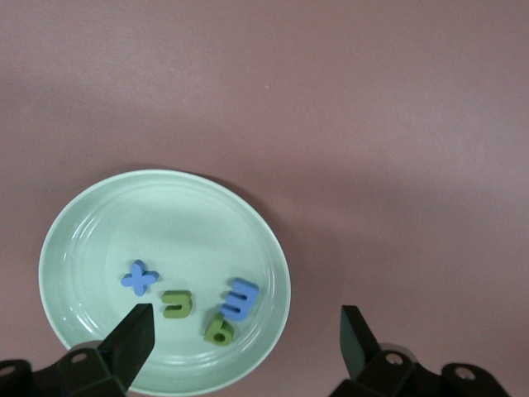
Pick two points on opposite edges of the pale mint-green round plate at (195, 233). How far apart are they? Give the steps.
Real size ≈ 19.6 cm
Edges: (61, 211), (271, 349)
Size in the image = √((271 − 61)² + (349 − 211)²) = 251 px
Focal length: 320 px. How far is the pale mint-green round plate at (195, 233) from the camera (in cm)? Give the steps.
Depth = focal length × real size / size in the image = 320 × 19.6 / 251 = 25.0 cm
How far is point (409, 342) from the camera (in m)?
0.30
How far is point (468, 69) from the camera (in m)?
0.25
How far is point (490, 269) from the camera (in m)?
0.29
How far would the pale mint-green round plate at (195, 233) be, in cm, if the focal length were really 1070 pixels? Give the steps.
Depth = focal length × real size / size in the image = 1070 × 19.6 / 251 = 83.6 cm
